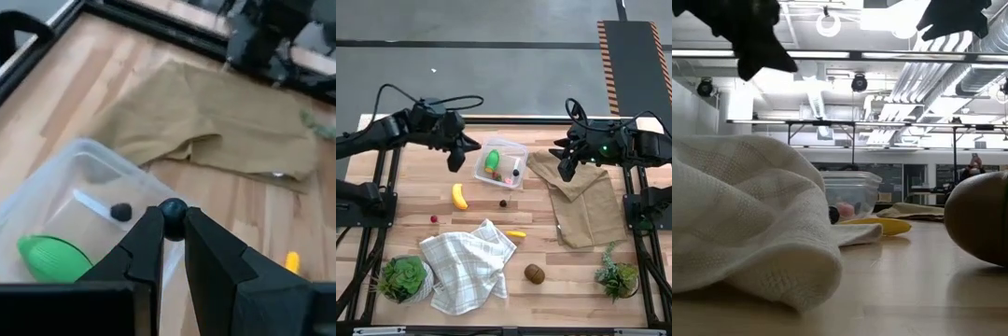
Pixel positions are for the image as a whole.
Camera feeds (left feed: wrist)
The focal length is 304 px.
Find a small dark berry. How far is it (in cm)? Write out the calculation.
Location: (173, 209)
Edge pixels: (172, 198), (172, 241)
Apparent size = 241 - 198 = 43 px
Actual size: about 1.5 cm
Distance = focal length * actual size / apparent size = 304 * 1.5 / 43 = 10.6 cm
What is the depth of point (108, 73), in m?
0.53
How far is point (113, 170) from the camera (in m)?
0.41
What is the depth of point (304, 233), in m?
0.43
